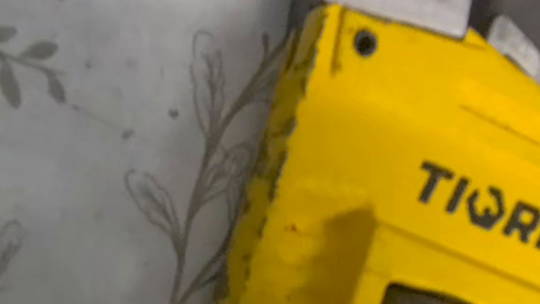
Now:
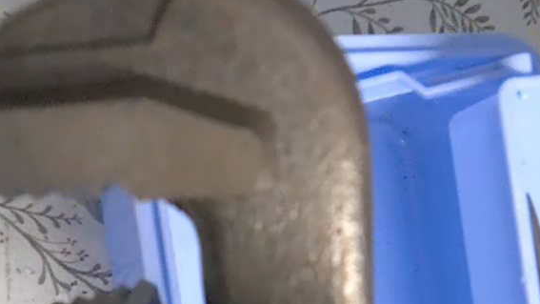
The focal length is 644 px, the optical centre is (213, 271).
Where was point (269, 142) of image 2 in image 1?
moved
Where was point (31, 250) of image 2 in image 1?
out of view
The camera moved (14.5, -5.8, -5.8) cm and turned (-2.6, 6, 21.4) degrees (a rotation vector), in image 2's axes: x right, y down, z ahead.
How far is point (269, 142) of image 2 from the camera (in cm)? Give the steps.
In image 1: it moved, so can't triangulate
Depth ≈ 6.6 cm
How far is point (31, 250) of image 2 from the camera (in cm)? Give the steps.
In image 1: out of view, so can't triangulate
Depth ≈ 22.0 cm
